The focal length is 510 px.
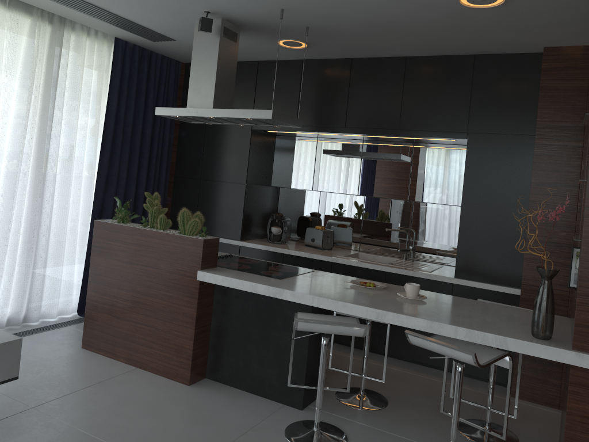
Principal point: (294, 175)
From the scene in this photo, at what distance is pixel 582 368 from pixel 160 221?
8.64 ft

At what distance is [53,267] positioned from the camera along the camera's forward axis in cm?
438

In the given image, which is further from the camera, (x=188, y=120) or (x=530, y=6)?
(x=188, y=120)

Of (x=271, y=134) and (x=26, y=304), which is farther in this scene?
(x=271, y=134)

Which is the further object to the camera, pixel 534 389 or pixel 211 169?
pixel 211 169

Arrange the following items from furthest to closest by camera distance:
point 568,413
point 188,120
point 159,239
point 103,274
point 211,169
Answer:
point 211,169 > point 188,120 > point 103,274 > point 159,239 > point 568,413

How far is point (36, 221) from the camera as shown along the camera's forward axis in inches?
164

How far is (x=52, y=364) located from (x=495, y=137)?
142 inches

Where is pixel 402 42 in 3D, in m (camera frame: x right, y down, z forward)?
(0.84, -1.03, 3.95)

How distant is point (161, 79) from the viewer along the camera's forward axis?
17.2ft

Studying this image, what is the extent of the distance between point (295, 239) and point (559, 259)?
2652 millimetres

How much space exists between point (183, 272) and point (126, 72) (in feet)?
7.58

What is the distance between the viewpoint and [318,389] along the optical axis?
2819 mm

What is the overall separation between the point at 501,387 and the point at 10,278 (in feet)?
12.8

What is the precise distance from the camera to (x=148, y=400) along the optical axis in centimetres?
306

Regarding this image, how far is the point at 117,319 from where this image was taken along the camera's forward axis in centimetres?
365

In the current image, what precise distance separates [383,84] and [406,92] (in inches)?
8.5

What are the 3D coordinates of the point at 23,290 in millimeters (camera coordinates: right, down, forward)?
(-2197, 931, 4125)

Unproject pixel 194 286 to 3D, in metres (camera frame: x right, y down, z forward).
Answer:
(-0.66, 0.73, 3.34)

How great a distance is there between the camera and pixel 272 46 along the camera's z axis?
175 inches

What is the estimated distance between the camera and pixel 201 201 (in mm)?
5258

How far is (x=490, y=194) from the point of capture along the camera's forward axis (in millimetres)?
3948

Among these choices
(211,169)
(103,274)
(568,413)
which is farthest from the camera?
(211,169)
